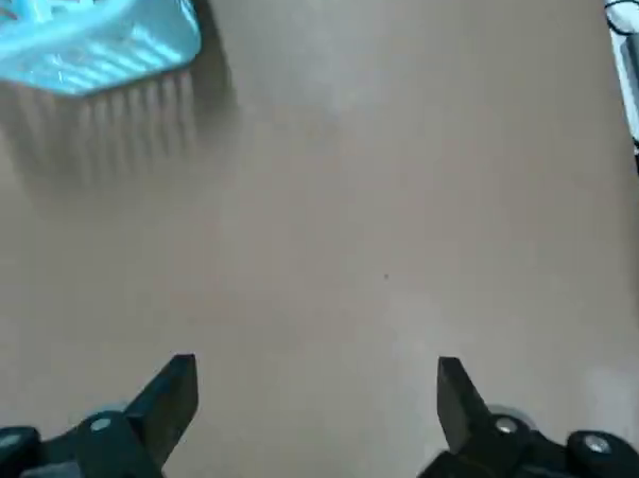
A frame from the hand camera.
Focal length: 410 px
Compute the left/right, up/down and forward/back components of the move to the light blue basket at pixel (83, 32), in the hand frame. Use inches.
Left 6.3 inches; up 6.4 inches; forward 4.9 inches
